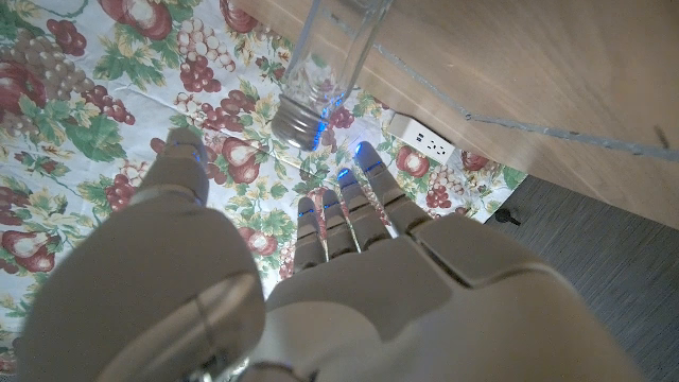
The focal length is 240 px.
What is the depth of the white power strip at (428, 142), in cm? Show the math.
Real span ≈ 14.7 cm
Opposite edges: (393, 120), (450, 155)
Span in pixels = √((450 − 393)² + (155 − 120)²) = 67 px
Depth = focal length × real span ÷ span in pixels = 240 × 14.7 ÷ 67 = 52.7 cm
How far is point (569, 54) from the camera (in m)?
0.110
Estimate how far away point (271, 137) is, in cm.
48.1
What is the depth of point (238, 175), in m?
0.487
